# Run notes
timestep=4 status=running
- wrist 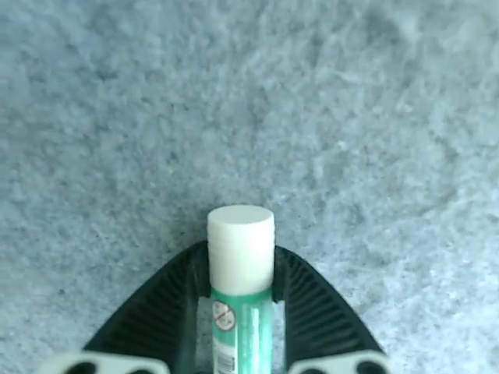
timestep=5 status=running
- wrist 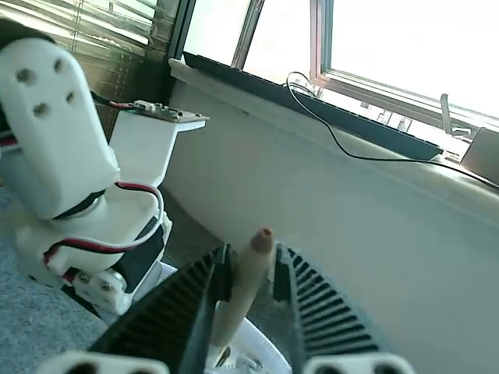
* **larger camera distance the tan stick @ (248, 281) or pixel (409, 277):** pixel (409, 277)
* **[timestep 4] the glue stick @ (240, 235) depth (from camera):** 10 cm
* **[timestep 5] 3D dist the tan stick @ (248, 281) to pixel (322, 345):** 5 cm
